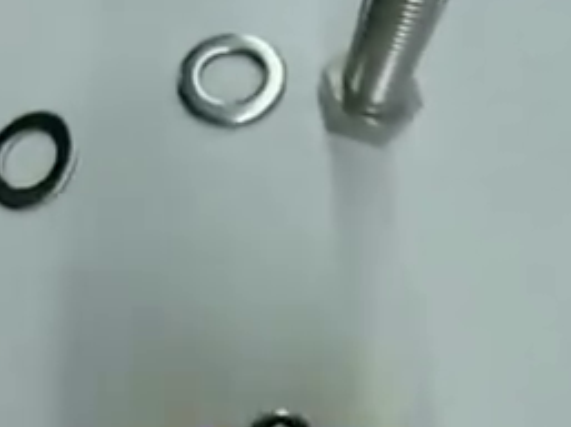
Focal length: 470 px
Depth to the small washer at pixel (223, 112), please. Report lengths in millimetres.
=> 144 millimetres
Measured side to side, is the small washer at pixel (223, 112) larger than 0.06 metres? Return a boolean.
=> false
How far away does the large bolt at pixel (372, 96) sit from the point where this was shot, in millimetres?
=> 124 millimetres
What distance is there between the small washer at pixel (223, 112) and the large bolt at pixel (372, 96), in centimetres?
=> 4.7 centimetres
